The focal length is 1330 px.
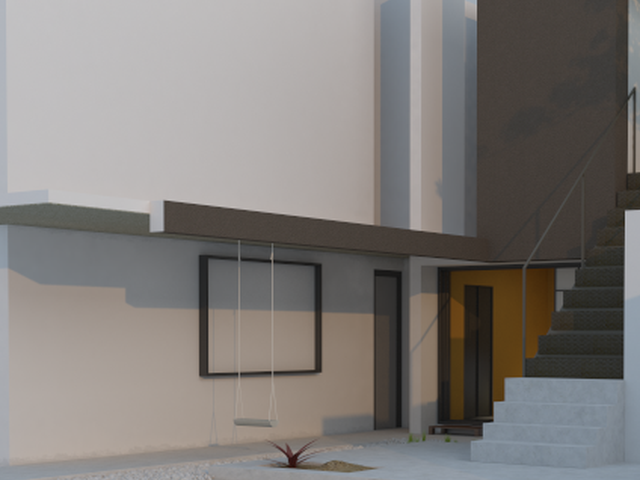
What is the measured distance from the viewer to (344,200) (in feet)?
53.5

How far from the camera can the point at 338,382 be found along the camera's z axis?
632 inches

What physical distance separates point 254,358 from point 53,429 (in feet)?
9.43

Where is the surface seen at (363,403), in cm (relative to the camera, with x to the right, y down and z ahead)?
(53, 202, 1643)

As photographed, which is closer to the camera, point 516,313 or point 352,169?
point 352,169

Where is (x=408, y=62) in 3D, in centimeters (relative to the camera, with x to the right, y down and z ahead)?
(115, -226, 1739)

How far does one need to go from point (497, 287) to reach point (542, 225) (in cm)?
286

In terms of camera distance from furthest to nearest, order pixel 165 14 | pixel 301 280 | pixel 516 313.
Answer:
pixel 516 313, pixel 301 280, pixel 165 14

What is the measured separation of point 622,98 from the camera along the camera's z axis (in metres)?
14.4

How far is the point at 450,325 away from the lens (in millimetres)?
16481

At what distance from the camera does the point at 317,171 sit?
15933 millimetres

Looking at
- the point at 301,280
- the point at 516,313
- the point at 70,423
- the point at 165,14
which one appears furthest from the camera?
the point at 516,313

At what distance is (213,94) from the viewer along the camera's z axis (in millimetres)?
14604

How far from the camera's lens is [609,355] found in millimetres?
12247

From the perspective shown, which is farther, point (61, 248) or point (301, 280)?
point (301, 280)

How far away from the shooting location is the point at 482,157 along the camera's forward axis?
1527 cm

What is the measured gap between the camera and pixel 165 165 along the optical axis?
14.0m

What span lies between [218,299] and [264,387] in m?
1.24

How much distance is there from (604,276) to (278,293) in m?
3.92

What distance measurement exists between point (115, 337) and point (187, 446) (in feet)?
4.97

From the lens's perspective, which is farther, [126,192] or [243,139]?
[243,139]

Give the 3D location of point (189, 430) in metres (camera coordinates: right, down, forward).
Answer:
(-1.37, 2.01, 14.05)

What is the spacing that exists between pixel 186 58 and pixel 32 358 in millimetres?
3703
